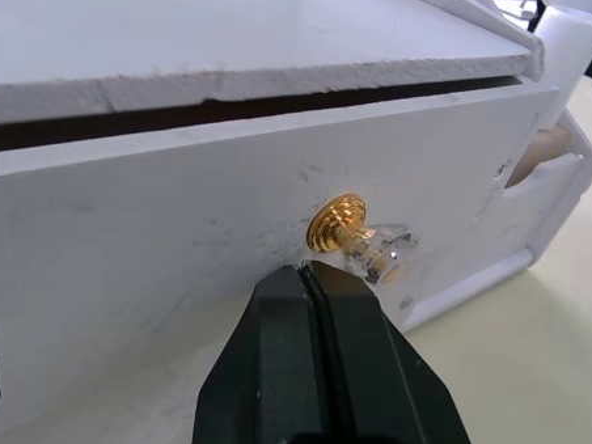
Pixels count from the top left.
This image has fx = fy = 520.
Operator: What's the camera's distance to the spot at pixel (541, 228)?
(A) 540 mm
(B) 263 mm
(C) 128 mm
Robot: B
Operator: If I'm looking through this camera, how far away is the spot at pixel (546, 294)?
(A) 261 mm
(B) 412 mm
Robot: A
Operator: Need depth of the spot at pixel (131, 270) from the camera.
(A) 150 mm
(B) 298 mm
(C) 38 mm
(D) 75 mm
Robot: D
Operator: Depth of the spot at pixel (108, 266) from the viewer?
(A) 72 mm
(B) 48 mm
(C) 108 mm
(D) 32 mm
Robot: A
